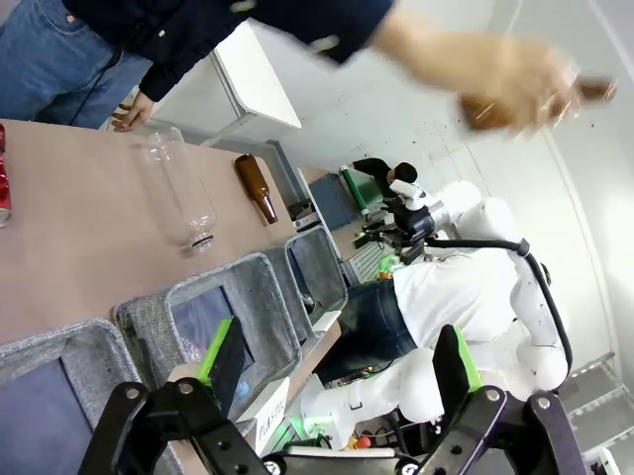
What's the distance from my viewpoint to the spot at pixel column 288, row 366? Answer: 63.4 cm.
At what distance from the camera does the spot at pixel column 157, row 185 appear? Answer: 60.4 cm.
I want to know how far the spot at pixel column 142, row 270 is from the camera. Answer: 51.2 cm.
